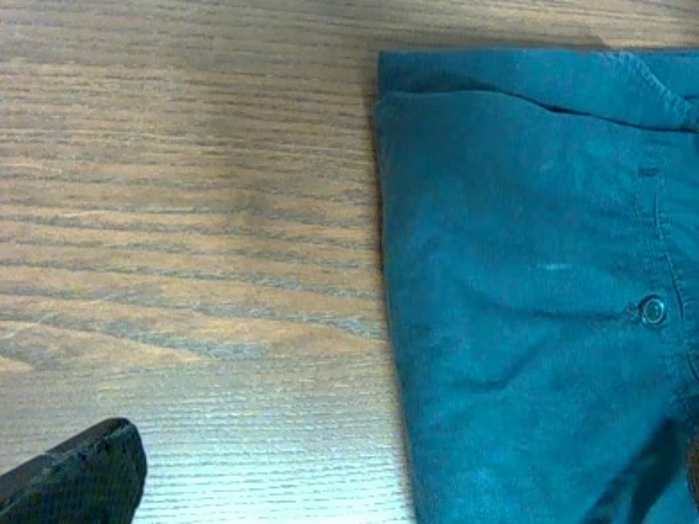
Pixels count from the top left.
1. what depth is the spot at 118,145 at
Report lengths in cm. Tell me briefly.
Estimated at 28.8 cm.
2. The spot at 339,442 — depth (cm)? Answer in a sentence.
Its depth is about 28.1 cm.
3. If I'm looking through this camera, how far away is the spot at 52,341 (cm)? Tell me briefly.
Roughly 27.5 cm.
4. what's the real distance the spot at 469,40 to the spot at 339,442
Report lengths in cm. Answer in a sentence.
That's roughly 22.3 cm.
5. what is distance of the spot at 560,90 to the camera
Report lengths in cm. Tell me briefly.
Roughly 29.9 cm.
6. Quick sanity check: the spot at 469,40 more than 40 cm out from the camera?
no
7. what depth is the spot at 418,243 at
Report lengths in cm. Tell me briefly.
Close to 28.0 cm.
